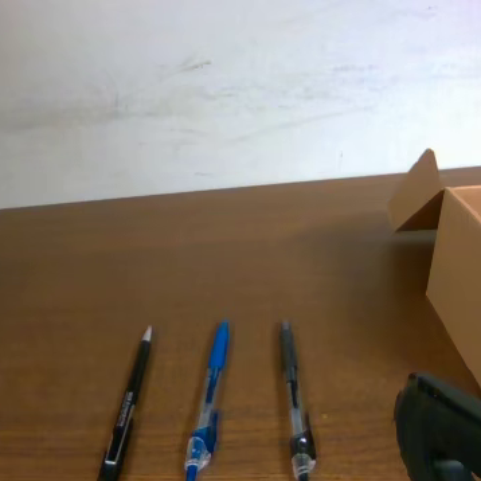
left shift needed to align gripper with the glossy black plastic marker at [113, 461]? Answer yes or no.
yes
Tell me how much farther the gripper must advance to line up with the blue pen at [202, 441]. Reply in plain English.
Along the tool axis, the blue pen at [202, 441] sits beyond the tool tip by 11.8 cm.
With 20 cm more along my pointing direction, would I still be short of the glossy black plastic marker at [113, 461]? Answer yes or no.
no
